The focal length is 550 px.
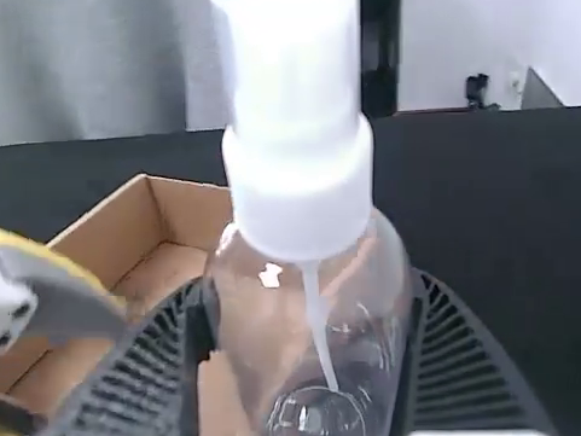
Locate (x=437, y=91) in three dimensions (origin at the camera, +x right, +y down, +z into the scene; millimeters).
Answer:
(365, -314, 1336)

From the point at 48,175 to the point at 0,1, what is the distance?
0.175 meters

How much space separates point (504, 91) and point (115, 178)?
106.4 cm

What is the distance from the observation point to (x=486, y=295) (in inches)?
11.23

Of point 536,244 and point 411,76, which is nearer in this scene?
point 536,244

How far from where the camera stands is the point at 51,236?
373mm

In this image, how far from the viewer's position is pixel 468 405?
0.286 feet

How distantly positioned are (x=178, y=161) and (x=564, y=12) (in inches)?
31.75

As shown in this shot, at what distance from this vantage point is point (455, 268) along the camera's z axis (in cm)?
30.2

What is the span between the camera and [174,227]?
0.361 metres

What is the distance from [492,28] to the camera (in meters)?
1.178

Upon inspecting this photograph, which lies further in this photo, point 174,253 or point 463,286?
point 174,253

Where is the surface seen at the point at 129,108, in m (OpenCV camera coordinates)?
(-0.157, -0.107, 0.539)

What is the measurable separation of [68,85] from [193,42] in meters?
0.132

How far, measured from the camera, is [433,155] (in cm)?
38.7

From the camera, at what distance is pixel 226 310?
11.0 centimetres

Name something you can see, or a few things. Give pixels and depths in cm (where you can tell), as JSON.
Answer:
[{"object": "box", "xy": [139, 228], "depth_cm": 35.0}, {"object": "bottle", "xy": [307, 309]}]

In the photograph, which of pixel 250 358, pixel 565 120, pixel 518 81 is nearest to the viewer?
pixel 250 358
